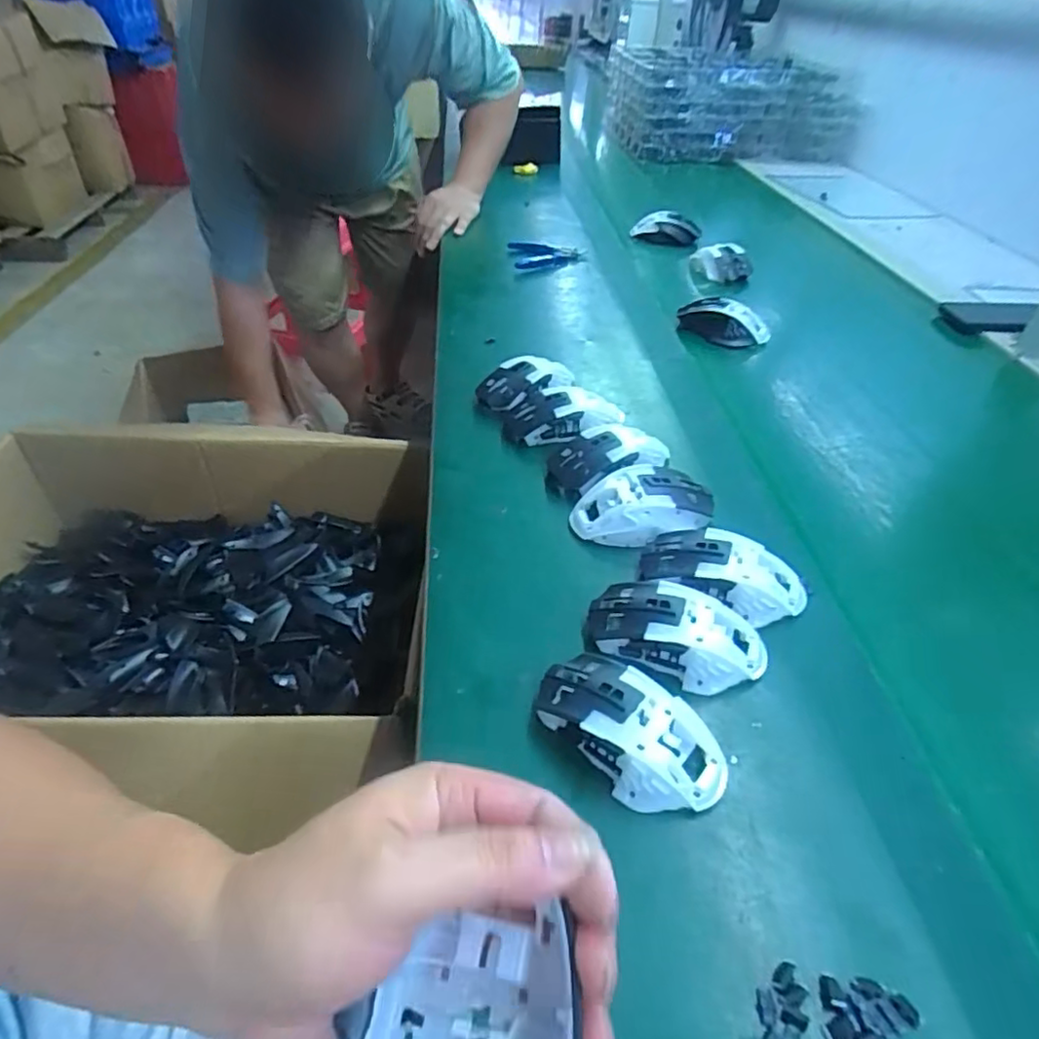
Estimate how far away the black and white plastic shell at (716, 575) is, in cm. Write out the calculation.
Opposite edges: (648, 543), (805, 609)
True size ≈ 12.4 cm
Size in the image = sqrt((805 - 648)^2 + (609 - 543)^2) = 170 px
Focal length ≈ 630 px
Depth = focal length * true size / size in the image = 630 * 12.4 / 170 = 46.0 cm
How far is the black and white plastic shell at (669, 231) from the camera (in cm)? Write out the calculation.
Opposite edges: (631, 228), (700, 235)
True size ≈ 11.5 cm
Size in the image = sqrt((700 - 631)^2 + (235 - 228)^2) = 69 px
Depth = focal length * true size / size in the image = 630 * 11.5 / 69 = 105.0 cm
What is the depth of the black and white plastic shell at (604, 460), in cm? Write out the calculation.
Opposite edges: (545, 487), (659, 440)
True size ≈ 11.0 cm
Size in the image = sqrt((659 - 545)^2 + (487 - 440)^2) = 123 px
Depth = focal length * true size / size in the image = 630 * 11.0 / 123 = 56.3 cm
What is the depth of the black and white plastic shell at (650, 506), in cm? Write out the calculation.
Opposite edges: (571, 531), (706, 488)
True size ≈ 11.6 cm
Size in the image = sqrt((706 - 571)^2 + (531 - 488)^2) = 142 px
Depth = focal length * true size / size in the image = 630 * 11.6 / 142 = 51.5 cm
